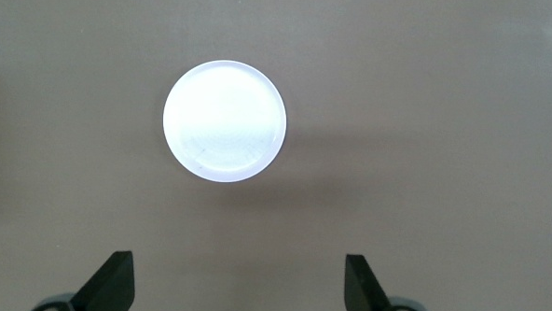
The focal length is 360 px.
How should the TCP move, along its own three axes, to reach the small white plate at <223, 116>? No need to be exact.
Left: 51mm, up: 37mm and forward: 397mm
